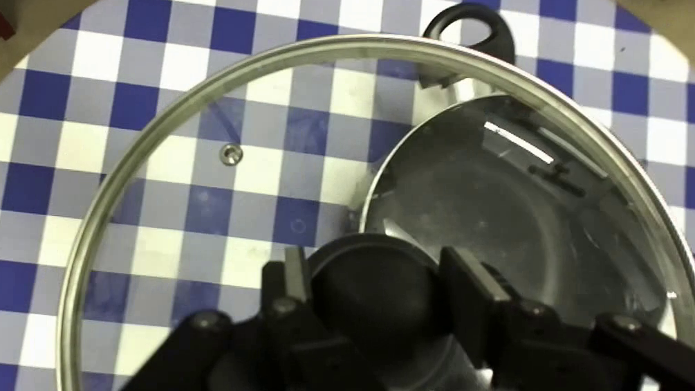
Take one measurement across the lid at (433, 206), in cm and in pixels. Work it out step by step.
True span ~ 23.7 cm
Edge pixels: (70, 254), (647, 179)
Apparent span = sqrt((647 - 70)**2 + (254 - 179)**2) = 582 px
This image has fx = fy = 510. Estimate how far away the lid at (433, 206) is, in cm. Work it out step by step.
Depth = focal length * true span / apparent span = 510 * 23.7 / 582 = 20.8 cm
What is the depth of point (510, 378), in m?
0.11
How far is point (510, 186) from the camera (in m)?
0.21
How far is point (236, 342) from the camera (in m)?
0.12
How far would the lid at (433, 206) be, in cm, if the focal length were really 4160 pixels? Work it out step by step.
Depth = focal length * true span / apparent span = 4160 * 23.7 / 582 = 169.4 cm
